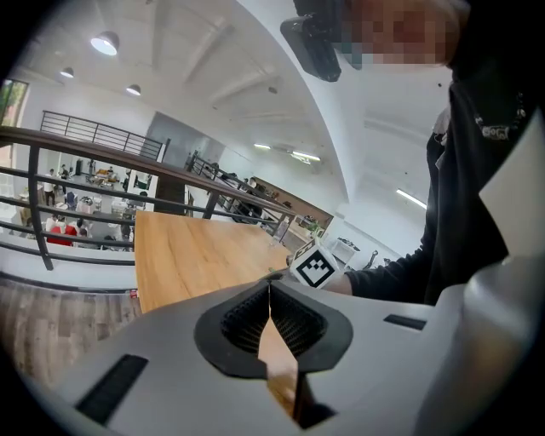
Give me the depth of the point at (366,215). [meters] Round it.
Around 3.63 m.
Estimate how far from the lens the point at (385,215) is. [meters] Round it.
It's 3.30 m away.
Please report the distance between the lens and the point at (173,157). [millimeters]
Its depth is about 4160 mm.
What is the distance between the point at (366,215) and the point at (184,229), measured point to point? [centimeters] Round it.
Straight line: 467 cm.
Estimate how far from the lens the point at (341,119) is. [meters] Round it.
The depth is 1.31 m.
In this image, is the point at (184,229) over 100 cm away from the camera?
No.
